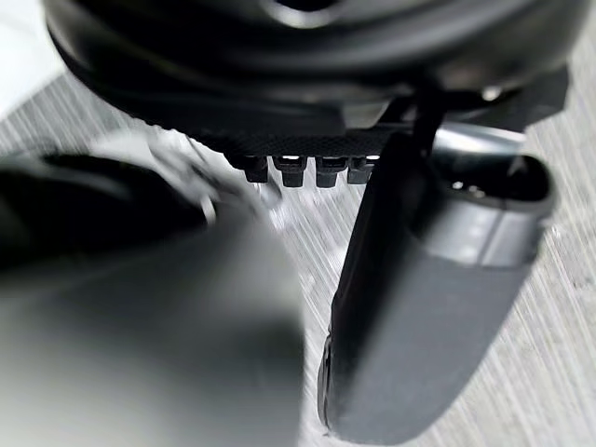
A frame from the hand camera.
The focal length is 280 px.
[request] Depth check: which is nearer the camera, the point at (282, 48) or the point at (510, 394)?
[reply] the point at (282, 48)
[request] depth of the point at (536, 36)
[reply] about 0.037 m
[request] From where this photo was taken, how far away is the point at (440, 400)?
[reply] about 0.066 m
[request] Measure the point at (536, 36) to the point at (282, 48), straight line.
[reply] about 0.034 m
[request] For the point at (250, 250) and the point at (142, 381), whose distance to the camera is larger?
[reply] the point at (250, 250)
